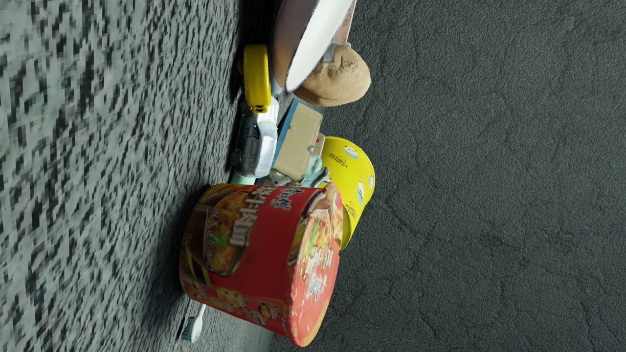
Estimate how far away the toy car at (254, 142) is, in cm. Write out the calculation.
Opposite edges: (271, 96), (258, 178)
Physical size ~ 8.6 cm
Size in pixels = sqrt((271 - 258)**2 + (178 - 96)**2) = 83 px
Focal length ~ 450 px
Distance = focal length * physical size / size in pixels = 450 * 8.6 / 83 = 46.6 cm
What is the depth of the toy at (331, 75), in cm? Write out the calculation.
Opposite edges: (353, 49), (308, 102)
Physical size ~ 12.0 cm
Size in pixels = sqrt((353 - 308)**2 + (102 - 49)**2) = 70 px
Distance = focal length * physical size / size in pixels = 450 * 12.0 / 70 = 77.1 cm
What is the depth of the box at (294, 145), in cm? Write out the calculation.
Opposite edges: (305, 104), (285, 177)
Physical size ~ 11.4 cm
Size in pixels = sqrt((305 - 285)**2 + (177 - 104)**2) = 76 px
Distance = focal length * physical size / size in pixels = 450 * 11.4 / 76 = 67.5 cm
